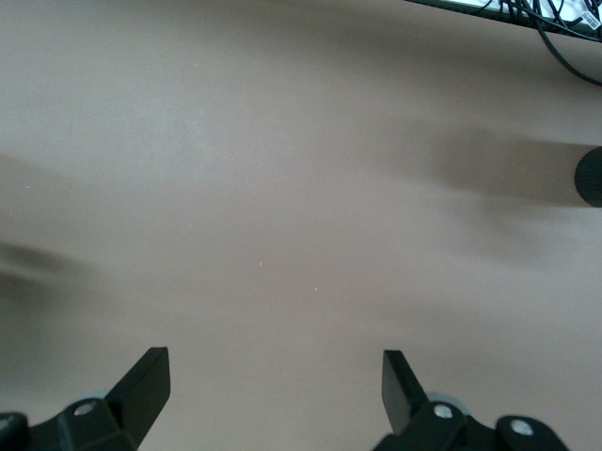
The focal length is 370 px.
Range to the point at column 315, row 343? 59.3cm
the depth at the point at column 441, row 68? 55.8cm
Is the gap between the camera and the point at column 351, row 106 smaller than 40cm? no
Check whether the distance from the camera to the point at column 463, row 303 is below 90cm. yes
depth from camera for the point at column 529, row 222 56.7cm
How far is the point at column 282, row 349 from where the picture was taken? 59.7cm
